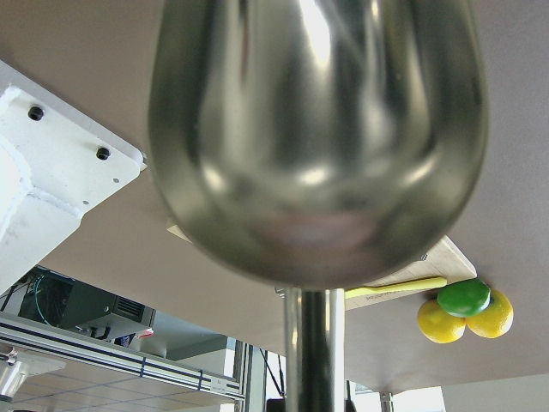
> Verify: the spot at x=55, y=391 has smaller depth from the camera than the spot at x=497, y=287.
no
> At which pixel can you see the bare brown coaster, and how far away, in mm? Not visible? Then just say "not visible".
not visible
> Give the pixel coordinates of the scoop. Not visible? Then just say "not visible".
x=317, y=138
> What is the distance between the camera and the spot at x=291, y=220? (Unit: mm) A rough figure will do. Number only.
101
